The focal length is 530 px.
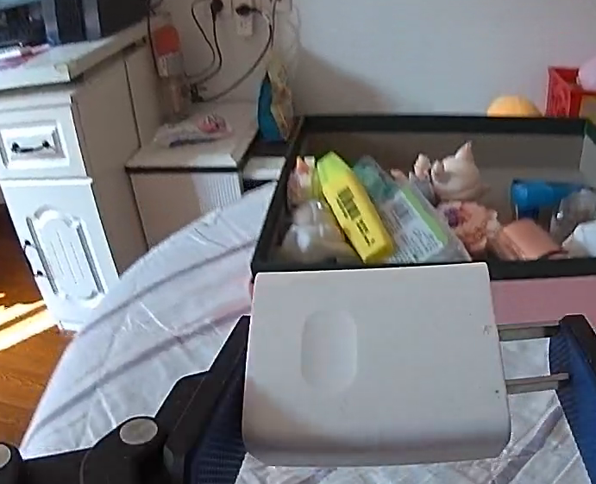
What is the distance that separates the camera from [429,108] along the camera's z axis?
1.443 meters

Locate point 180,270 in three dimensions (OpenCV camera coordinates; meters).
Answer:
(-0.088, 0.022, 0.389)

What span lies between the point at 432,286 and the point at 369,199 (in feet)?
0.830

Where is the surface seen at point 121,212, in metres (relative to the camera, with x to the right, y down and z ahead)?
(-0.433, -0.062, 1.243)

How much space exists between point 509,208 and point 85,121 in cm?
94.1

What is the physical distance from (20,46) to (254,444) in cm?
146.2

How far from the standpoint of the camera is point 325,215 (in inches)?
13.87

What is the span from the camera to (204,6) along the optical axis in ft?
4.477

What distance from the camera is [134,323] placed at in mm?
342

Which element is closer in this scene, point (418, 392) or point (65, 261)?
point (418, 392)

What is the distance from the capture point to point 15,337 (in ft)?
4.533

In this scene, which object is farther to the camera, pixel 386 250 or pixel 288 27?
pixel 288 27

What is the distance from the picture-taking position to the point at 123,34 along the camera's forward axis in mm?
1187

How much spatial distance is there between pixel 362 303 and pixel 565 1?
4.813 ft

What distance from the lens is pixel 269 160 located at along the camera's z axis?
1266 millimetres

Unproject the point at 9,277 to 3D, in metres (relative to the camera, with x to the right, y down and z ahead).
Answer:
(-0.991, 0.140, 1.615)

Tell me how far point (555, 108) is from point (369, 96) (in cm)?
52.4

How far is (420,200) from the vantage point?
341mm

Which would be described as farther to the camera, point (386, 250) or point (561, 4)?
point (561, 4)

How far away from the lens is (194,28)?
140.1 centimetres

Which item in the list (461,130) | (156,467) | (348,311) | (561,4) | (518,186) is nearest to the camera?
(156,467)

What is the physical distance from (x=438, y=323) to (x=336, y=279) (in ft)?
0.073

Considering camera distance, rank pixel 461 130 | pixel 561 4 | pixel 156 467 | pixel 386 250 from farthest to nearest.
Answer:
pixel 561 4, pixel 461 130, pixel 386 250, pixel 156 467
